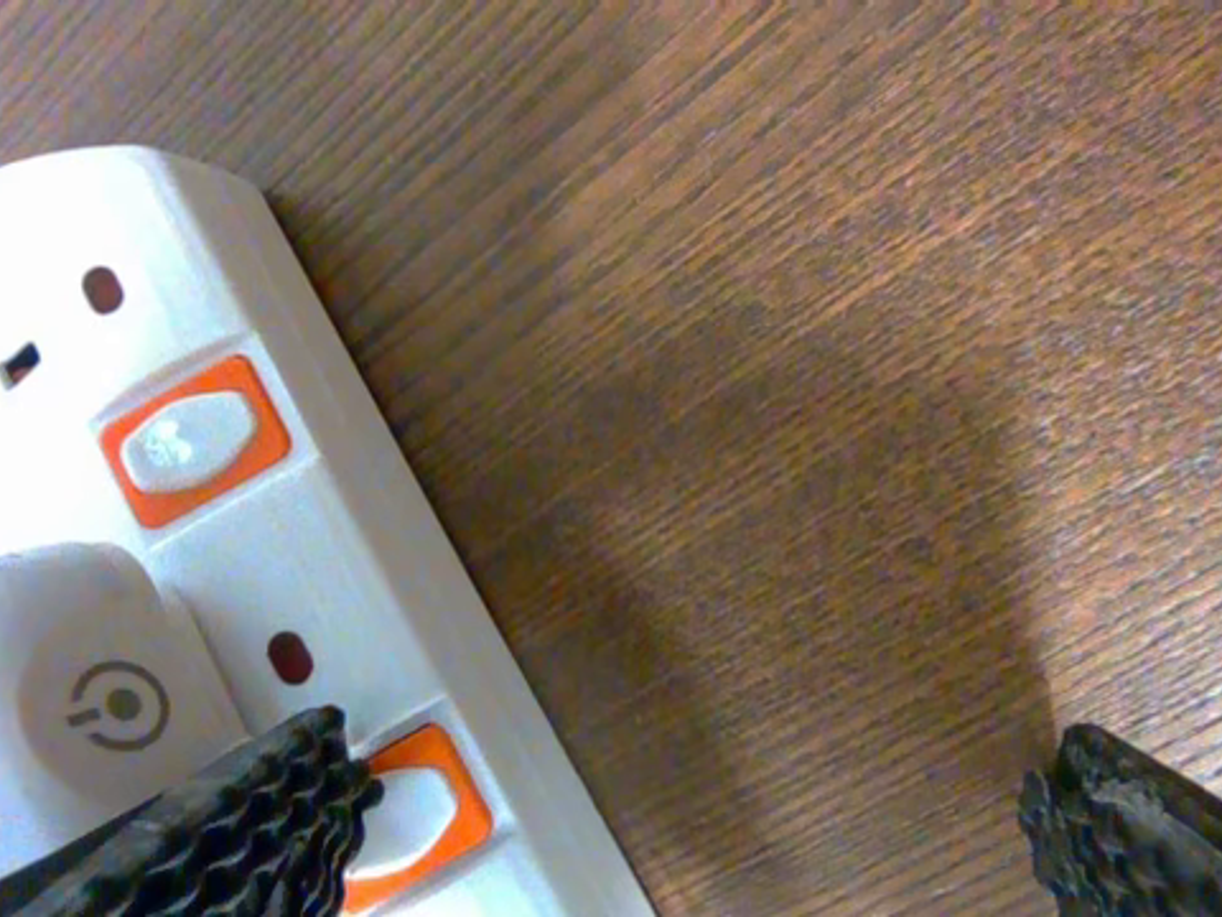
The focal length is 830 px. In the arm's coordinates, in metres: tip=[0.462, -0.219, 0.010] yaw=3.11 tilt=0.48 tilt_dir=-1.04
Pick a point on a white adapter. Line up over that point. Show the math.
White adapter: pixel (42, 701)
Where the gripper would land: (746, 704)
Offset right in the image: about -0.055 m
Offset up in the image: about 0.011 m
Image right, in the arm's axes = (cos(yaw), sin(yaw)) = (cos(3.11), sin(3.11)) = (-1.000, 0.032)
Image up, in the arm's axes = (-sin(yaw), cos(yaw)) = (-0.032, -1.000)
Move = offset right * image right + offset up * image up = -0.055 * (-1.000, 0.032) + 0.011 * (-0.032, -1.000) = (0.055, -0.013) m
Goal = tip + move = (0.462, -0.219) + (0.055, -0.013) = (0.517, -0.232) m
Length of the move = sqrt(0.055^2 + (-0.013)^2) = 0.057 m
Lined up already (within 0.02 m)? 0.057 >= 0.02, so no
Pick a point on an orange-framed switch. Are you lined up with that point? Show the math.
Orange-framed switch: pixel (423, 796)
Where the gripper would land: (746, 704)
Offset right in the image: about -0.036 m
Offset up in the image: about -0.008 m
Image right, in the arm's axes = (cos(yaw), sin(yaw)) = (cos(3.11), sin(3.11)) = (-1.000, 0.032)
Image up, in the arm's axes = (-sin(yaw), cos(yaw)) = (-0.032, -1.000)
Move = offset right * image right + offset up * image up = -0.036 * (-1.000, 0.032) + (-0.008) * (-0.032, -1.000) = (0.036, 0.007) m
Goal = tip + move = (0.462, -0.219) + (0.036, 0.007) = (0.498, -0.212) m
Length of the move = sqrt(0.036^2 + 0.007^2) = 0.037 m
Lined up (within 0.02 m)? 0.037 >= 0.02, so no
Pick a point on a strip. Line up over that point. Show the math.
Strip: pixel (235, 304)
Where the gripper would land: (746, 704)
Offset right in the image: about -0.065 m
Offset up in the image: about 0.053 m
Image right, in the arm's axes = (cos(yaw), sin(yaw)) = (cos(3.11), sin(3.11)) = (-1.000, 0.032)
Image up, in the arm's axes = (-sin(yaw), cos(yaw)) = (-0.032, -1.000)
Move = offset right * image right + offset up * image up = -0.065 * (-1.000, 0.032) + 0.053 * (-0.032, -1.000) = (0.063, -0.055) m
Goal = tip + move = (0.462, -0.219) + (0.063, -0.055) = (0.525, -0.274) m
Length of the move = sqrt(0.063^2 + (-0.055)^2) = 0.084 m
Lined up already (within 0.02 m)? 0.084 >= 0.02, so no
